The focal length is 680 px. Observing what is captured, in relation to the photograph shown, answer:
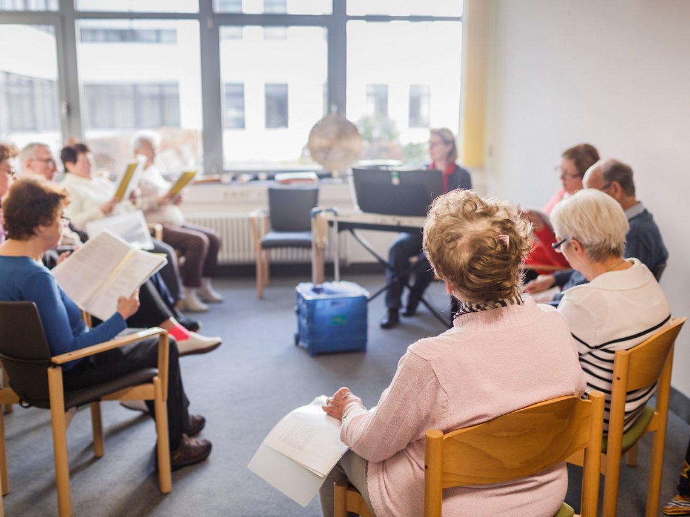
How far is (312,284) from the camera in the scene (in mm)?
3964

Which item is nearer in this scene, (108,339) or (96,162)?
(108,339)

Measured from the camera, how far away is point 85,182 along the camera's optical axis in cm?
414

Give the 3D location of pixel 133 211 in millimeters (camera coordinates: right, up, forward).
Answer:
(-1332, 296, 4246)

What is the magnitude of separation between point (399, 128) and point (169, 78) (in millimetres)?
1989

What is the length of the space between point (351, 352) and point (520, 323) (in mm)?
2520

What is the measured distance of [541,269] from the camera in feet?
10.8

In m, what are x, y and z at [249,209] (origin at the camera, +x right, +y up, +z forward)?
(-0.79, 0.40, 5.58)

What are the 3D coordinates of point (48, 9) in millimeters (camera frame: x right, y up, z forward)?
(-2352, 1976, 5329)

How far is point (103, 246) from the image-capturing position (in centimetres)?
242

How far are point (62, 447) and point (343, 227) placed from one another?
2.06m

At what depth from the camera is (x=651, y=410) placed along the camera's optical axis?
201 centimetres

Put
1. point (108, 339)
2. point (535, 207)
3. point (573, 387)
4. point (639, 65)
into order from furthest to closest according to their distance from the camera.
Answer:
1. point (535, 207)
2. point (639, 65)
3. point (108, 339)
4. point (573, 387)

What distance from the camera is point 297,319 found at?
157 inches

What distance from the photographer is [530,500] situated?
52.3 inches

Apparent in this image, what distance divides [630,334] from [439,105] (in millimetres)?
4293

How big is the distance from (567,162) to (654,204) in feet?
1.46

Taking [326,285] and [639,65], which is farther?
[326,285]

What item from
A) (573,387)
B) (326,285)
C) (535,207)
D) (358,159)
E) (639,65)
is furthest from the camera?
(358,159)

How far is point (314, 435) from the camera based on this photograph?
1.59m

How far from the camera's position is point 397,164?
19.2 feet

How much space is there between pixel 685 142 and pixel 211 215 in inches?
143

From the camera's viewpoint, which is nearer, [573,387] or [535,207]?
[573,387]
